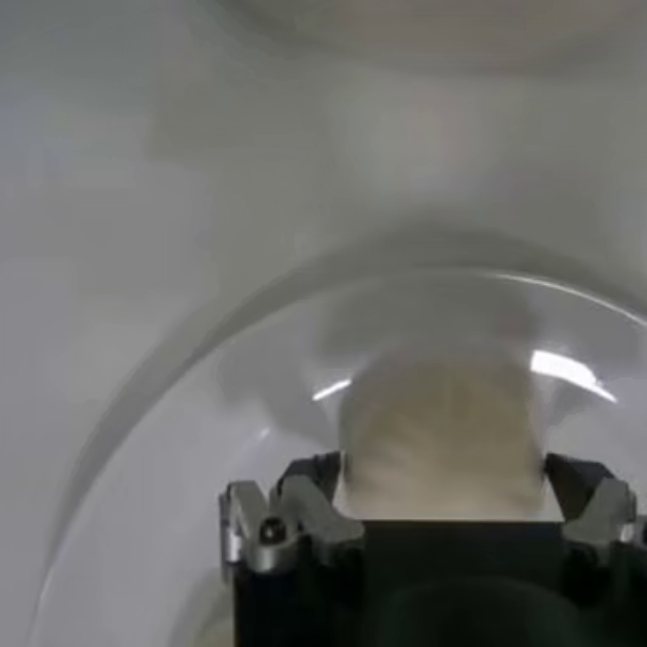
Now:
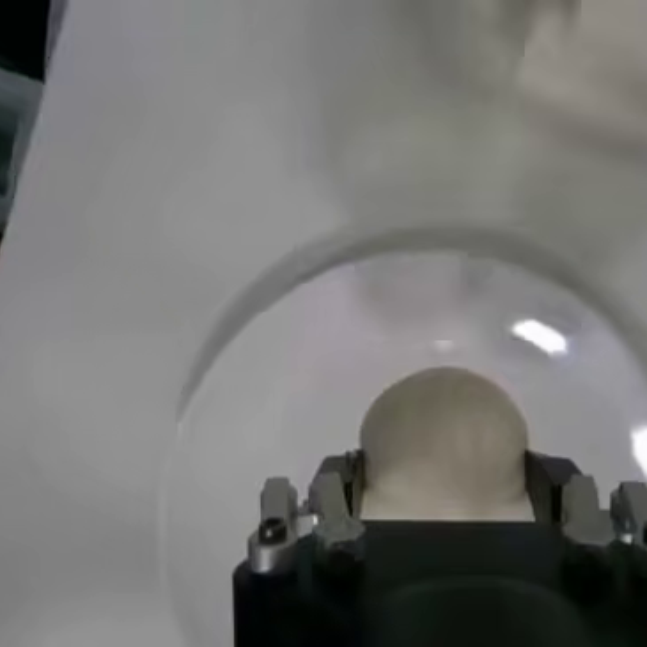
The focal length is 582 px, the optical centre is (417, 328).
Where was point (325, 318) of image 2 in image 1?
[209, 440]
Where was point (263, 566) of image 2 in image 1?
on the gripper
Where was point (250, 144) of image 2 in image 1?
[39, 230]
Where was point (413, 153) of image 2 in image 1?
[271, 173]
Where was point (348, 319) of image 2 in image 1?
[244, 431]
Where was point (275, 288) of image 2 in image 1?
[132, 418]
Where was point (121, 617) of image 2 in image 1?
out of view
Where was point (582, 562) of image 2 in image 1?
on the gripper
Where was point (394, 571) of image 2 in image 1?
on the gripper
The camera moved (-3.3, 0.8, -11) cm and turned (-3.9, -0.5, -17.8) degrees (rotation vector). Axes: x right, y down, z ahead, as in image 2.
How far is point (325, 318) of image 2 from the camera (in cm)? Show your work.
In image 1: (209, 440)
Lens distortion: small
Without the rotation = (209, 440) rotated by (3.9, 0.5, 17.8) degrees = (198, 333)
Parallax in x = 198 - 325 = -127 px
Pixels from centre = 198 - 417 = -219 px
Depth = (focal length * move right - pixels from centre * move ahead) / parallax = (582 * (-3.3) - (-219) * (-11)) / (-127) = (-1920.6 - 2409) / (-127) = -4329.6 / (-127) = 34.1 cm
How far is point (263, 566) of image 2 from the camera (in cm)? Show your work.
In image 1: it moves with the camera, so can't triangulate
Depth: about 13.8 cm
